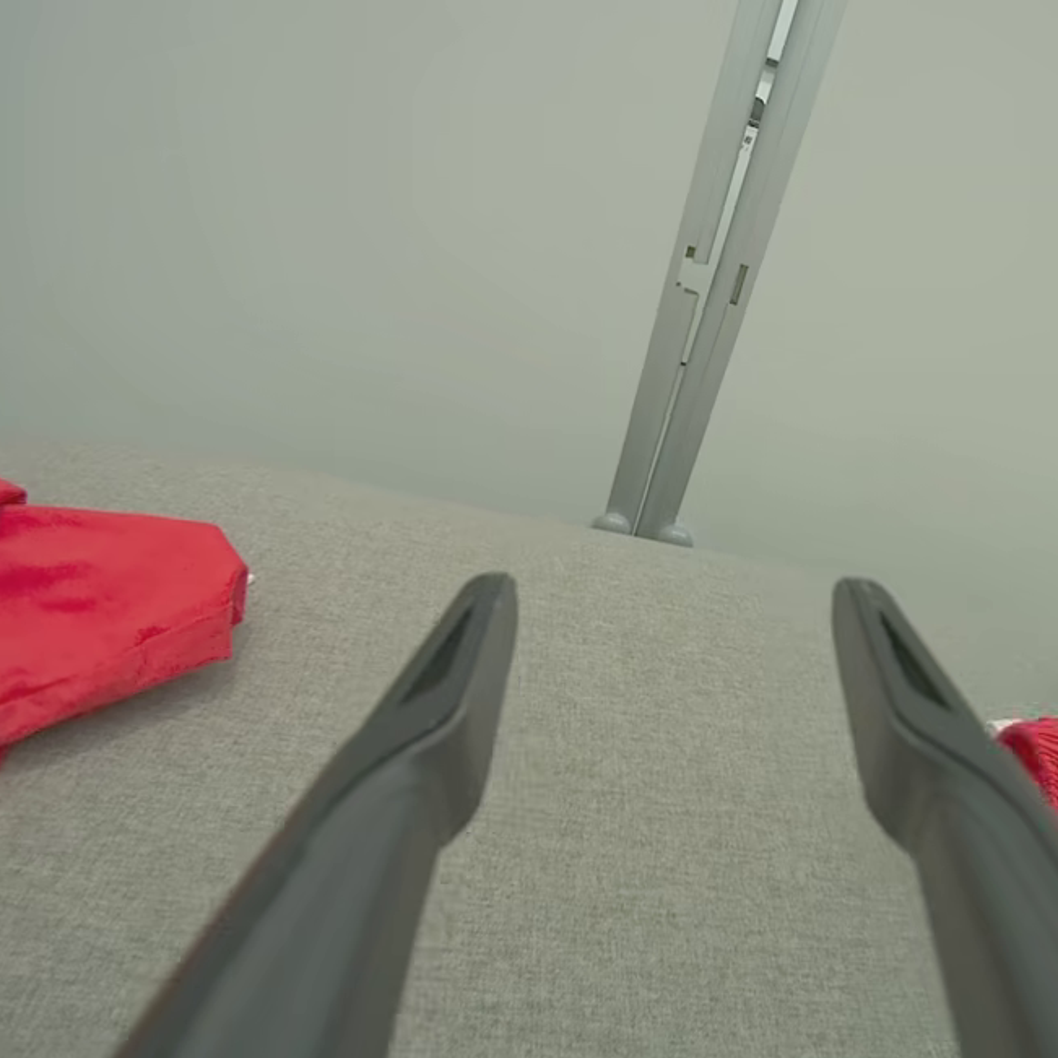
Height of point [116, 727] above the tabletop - 0 millimeters
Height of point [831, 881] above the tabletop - 0 millimeters
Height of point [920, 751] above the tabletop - 161 millimeters
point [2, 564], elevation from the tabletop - 25 millimeters
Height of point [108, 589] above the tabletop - 27 millimeters
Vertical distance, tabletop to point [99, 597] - 26 millimeters
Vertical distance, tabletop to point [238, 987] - 149 millimeters
